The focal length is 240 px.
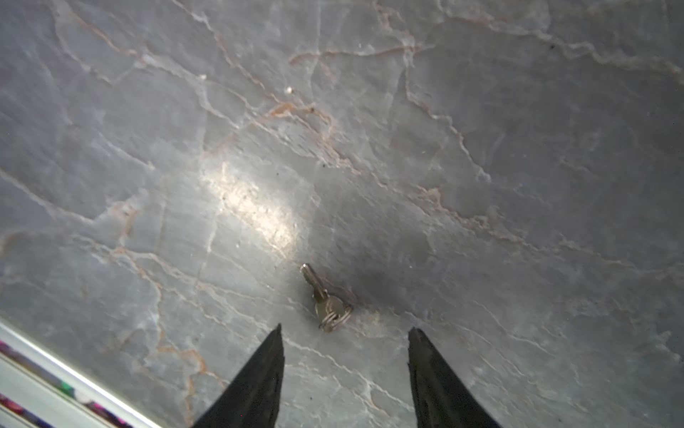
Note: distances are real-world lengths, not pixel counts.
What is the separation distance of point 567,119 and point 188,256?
0.167 m

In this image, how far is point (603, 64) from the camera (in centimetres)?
9.0

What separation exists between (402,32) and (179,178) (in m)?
0.105

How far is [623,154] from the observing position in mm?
96

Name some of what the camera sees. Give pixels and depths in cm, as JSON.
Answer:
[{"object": "loose key", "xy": [328, 306], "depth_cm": 11.1}]

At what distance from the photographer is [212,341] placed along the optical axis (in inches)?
4.60

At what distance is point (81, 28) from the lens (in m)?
0.092

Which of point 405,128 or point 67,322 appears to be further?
point 67,322

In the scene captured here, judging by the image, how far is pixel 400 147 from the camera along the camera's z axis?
9.7 cm

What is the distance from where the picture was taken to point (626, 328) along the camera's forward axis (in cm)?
11.0

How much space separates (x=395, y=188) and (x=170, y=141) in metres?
0.095

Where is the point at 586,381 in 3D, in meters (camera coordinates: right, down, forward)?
(0.117, 0.079, 0.116)

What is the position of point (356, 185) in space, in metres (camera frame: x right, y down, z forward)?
(0.005, -0.008, 0.100)

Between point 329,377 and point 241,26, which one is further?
point 329,377

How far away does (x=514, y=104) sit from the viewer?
0.093 metres

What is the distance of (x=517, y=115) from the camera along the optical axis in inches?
3.69

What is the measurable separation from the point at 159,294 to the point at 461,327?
0.142m

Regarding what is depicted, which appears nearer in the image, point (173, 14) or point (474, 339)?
point (173, 14)
